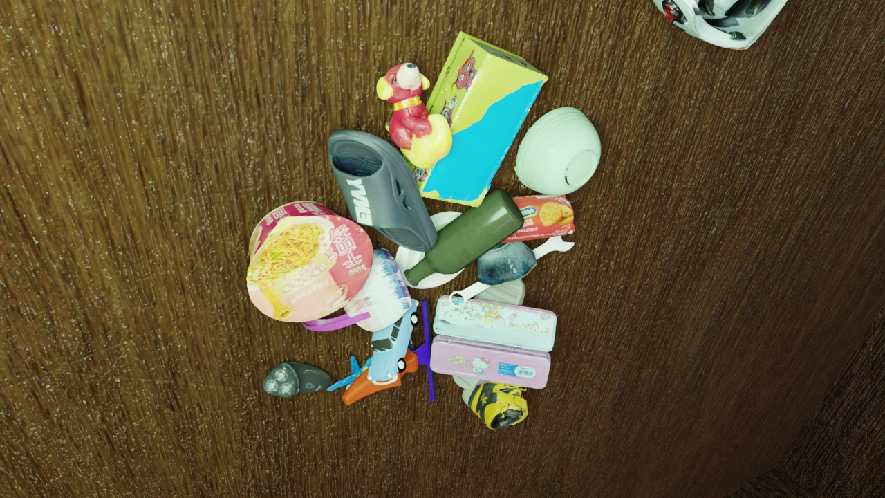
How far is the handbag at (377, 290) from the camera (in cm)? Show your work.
Edges: (389, 251), (313, 331)
Real size ≈ 17.1 cm
Size in pixels = sqrt((389 - 313)^2 + (331 - 251)^2) = 110 px
Focal length ≈ 630 px
Distance from the camera = focal length * real size / size in pixels = 630 * 17.1 / 110 = 97.9 cm
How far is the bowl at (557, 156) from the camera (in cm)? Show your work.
Edges: (558, 108), (558, 195)
Real size ≈ 14.2 cm
Size in pixels = 195 - 108 = 87 px
Distance from the camera = focal length * real size / size in pixels = 630 * 14.2 / 87 = 102.8 cm
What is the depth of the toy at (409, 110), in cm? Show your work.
Edges: (390, 68), (434, 165)
Real size ≈ 14.0 cm
Size in pixels = sqrt((434 - 390)^2 + (165 - 68)^2) = 107 px
Distance from the camera = focal length * real size / size in pixels = 630 * 14.0 / 107 = 82.4 cm
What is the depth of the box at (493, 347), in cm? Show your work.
Edges: (433, 327), (553, 346)
Real size ≈ 21.5 cm
Size in pixels = sqrt((553 - 433)^2 + (346 - 327)^2) = 121 px
Distance from the camera = focal length * real size / size in pixels = 630 * 21.5 / 121 = 111.9 cm
